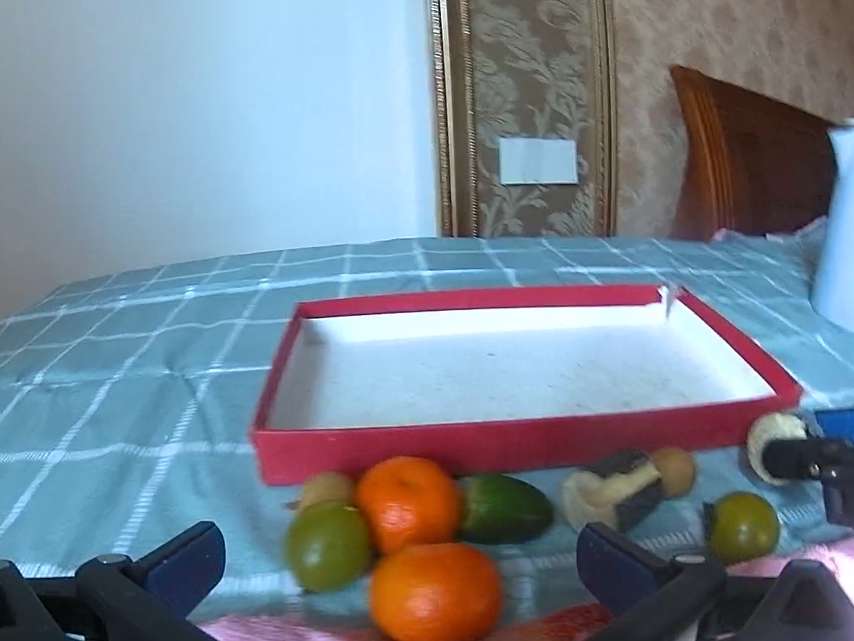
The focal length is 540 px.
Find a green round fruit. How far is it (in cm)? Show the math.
Pixel: (326, 543)
Opposite edges: (314, 504), (340, 587)
Size in the image = √((340 − 314)² + (587 − 504)²) = 87 px
True size ≈ 3.3 cm
Distance = focal length × true size / size in the image = 540 × 3.3 / 87 = 20.5 cm
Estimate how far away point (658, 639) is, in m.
0.07
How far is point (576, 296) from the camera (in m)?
0.41
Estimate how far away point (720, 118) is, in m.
0.98
